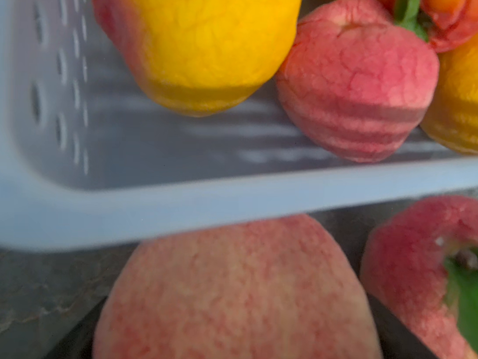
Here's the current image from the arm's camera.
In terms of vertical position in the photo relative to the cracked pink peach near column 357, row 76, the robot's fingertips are further down.
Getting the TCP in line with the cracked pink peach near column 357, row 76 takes 4.2 cm right and 6.0 cm up.
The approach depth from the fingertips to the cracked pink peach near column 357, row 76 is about 3.8 cm.
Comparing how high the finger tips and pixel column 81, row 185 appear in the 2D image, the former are lower.
